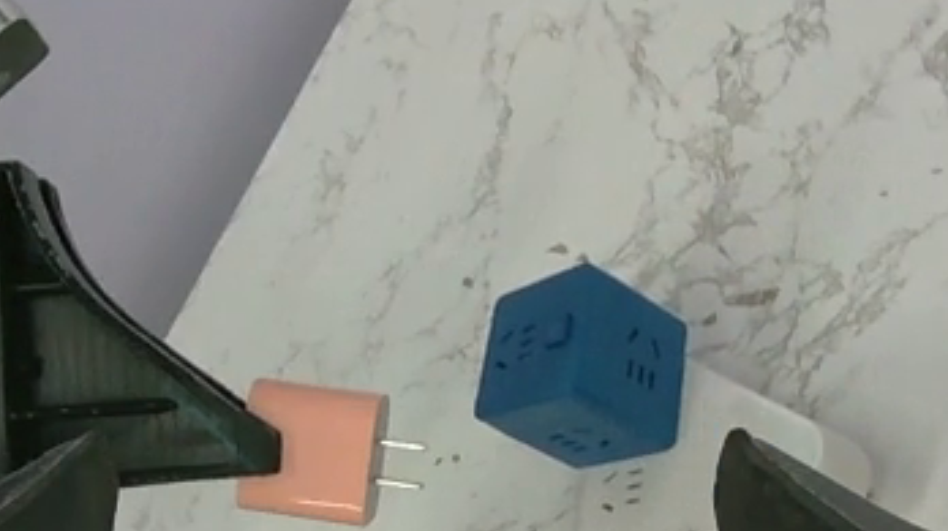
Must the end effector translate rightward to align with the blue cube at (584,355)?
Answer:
Yes
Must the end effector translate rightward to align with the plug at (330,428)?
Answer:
No
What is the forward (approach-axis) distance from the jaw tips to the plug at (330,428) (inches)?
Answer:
4.3 inches
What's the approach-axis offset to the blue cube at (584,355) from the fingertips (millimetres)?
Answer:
170 millimetres
